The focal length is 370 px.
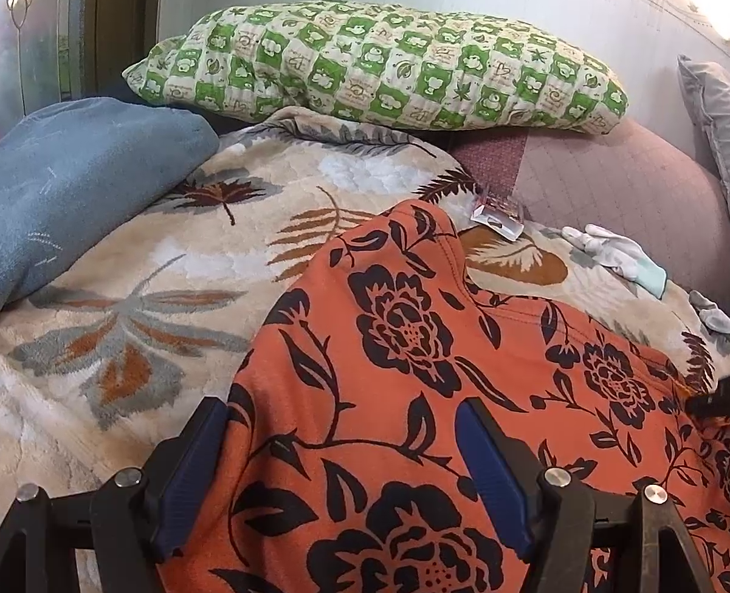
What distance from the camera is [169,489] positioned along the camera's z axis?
2.58 inches

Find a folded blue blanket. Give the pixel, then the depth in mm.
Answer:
(54,196), 208 mm

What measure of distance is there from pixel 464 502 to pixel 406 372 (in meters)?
0.067

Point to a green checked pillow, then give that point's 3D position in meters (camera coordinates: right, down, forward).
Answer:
(382, 63), at (0.025, -0.274, 0.379)

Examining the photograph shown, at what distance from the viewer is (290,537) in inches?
3.93

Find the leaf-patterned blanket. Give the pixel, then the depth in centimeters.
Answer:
[109,325], 19.7 centimeters

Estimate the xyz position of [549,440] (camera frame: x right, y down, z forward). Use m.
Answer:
(0.102, 0.077, 0.176)

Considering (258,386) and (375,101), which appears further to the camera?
(375,101)

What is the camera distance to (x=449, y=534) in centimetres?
11.3

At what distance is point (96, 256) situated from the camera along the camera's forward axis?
0.234 meters

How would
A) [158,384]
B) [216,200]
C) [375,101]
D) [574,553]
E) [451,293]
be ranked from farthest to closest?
[375,101], [216,200], [451,293], [158,384], [574,553]

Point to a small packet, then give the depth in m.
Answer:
[499, 218], 0.416 m

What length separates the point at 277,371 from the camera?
142 mm

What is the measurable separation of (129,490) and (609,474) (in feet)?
0.741

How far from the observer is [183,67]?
1.170ft

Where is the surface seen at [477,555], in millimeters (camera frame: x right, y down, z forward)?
(43, 94, 108)

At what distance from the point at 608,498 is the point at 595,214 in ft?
1.661

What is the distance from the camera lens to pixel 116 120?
0.307m

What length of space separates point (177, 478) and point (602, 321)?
14.96 inches

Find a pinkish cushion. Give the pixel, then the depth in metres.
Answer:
(614, 190), 0.439 metres

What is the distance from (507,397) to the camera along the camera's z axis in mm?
195

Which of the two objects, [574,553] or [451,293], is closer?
[574,553]
